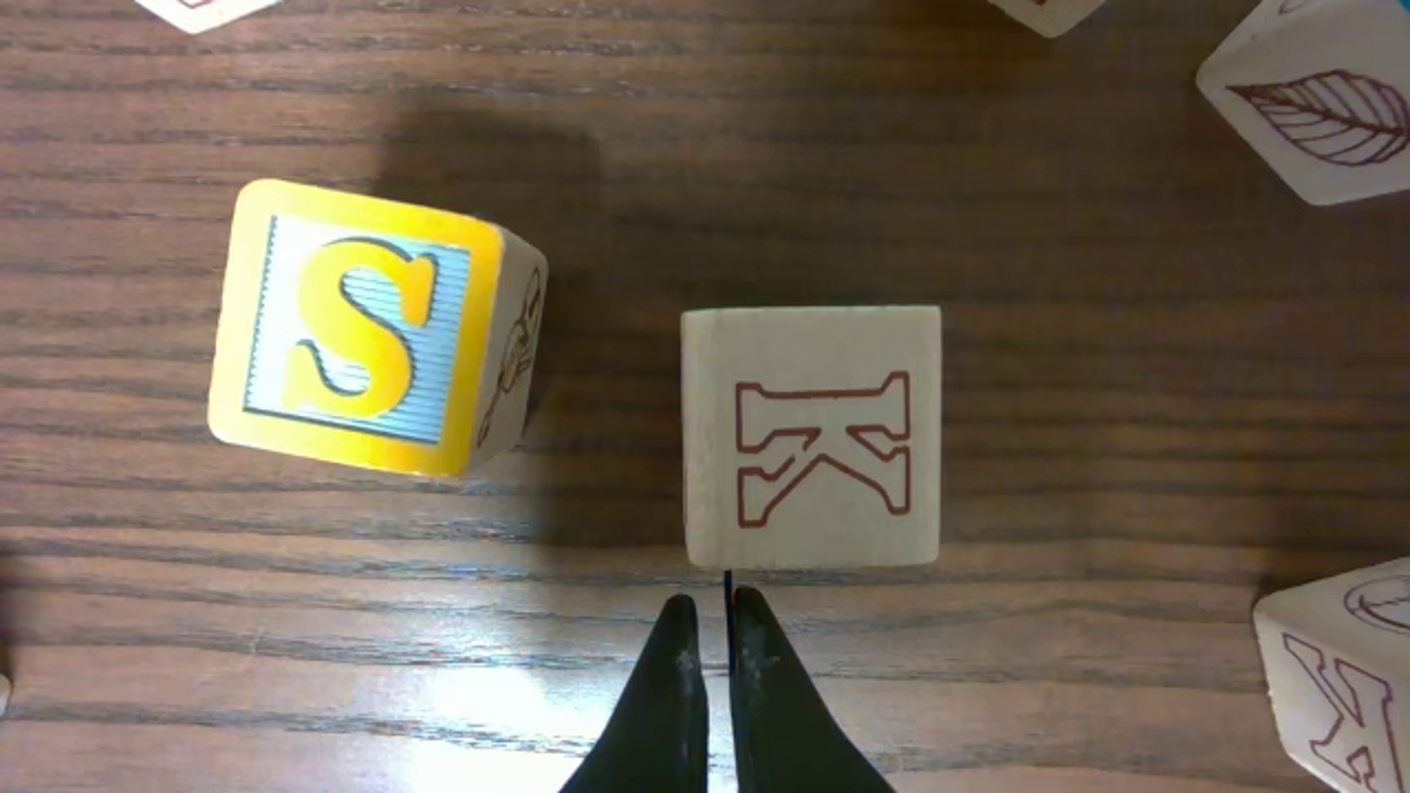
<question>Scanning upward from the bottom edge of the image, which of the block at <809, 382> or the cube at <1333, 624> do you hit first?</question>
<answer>the cube</answer>
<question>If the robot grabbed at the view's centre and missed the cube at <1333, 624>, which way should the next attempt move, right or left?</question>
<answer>right</answer>
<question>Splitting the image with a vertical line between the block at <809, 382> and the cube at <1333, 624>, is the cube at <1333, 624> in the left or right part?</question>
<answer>right</answer>
